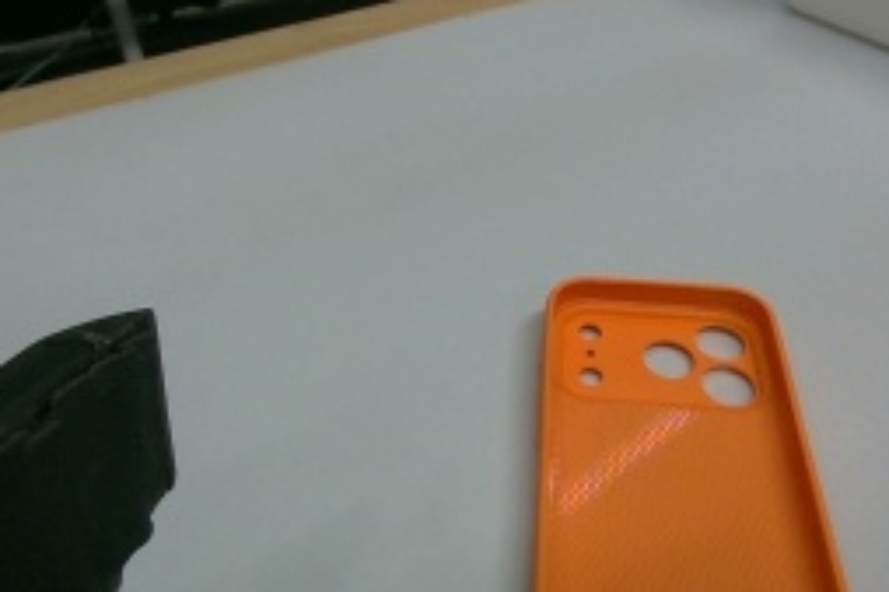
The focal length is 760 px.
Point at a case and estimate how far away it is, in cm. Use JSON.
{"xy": [684, 492], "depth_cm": 21.2}
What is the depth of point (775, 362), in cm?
24.5
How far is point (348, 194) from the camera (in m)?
0.326
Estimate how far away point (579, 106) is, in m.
0.385
